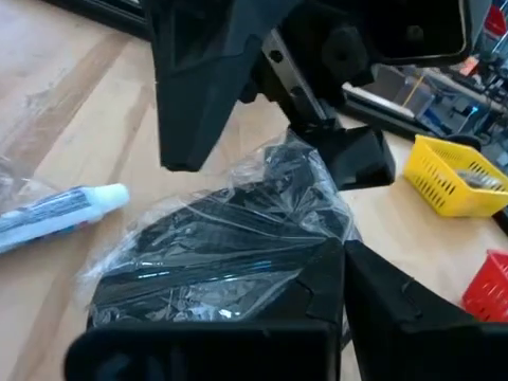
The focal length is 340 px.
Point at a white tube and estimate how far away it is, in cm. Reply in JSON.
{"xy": [70, 210], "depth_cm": 18.8}
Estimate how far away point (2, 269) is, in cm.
16.8
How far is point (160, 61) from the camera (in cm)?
9.9
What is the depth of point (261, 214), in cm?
13.5
